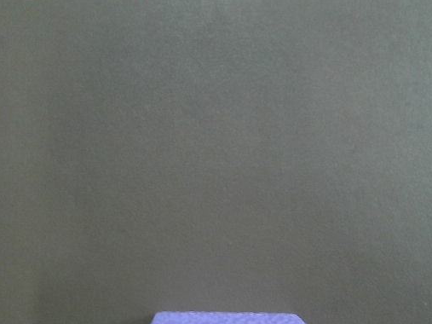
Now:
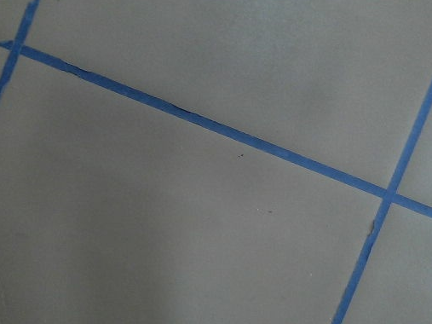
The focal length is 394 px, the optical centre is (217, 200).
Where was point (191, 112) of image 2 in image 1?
out of view
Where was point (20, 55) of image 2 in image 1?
out of view
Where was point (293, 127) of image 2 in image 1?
out of view
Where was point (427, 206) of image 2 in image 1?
out of view
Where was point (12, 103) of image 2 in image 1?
out of view
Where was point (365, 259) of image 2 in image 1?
out of view
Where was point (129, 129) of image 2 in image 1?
out of view
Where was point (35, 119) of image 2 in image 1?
out of view
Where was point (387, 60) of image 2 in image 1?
out of view
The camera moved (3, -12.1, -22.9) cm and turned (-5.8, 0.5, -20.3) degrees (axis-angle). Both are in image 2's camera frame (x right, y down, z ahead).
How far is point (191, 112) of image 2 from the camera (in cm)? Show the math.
Same point in image 1: out of view, so can't triangulate
Depth by eye ≈ 39.7 cm
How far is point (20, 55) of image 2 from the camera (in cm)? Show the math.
Same point in image 1: out of view, so can't triangulate
Depth by eye ≈ 38.3 cm
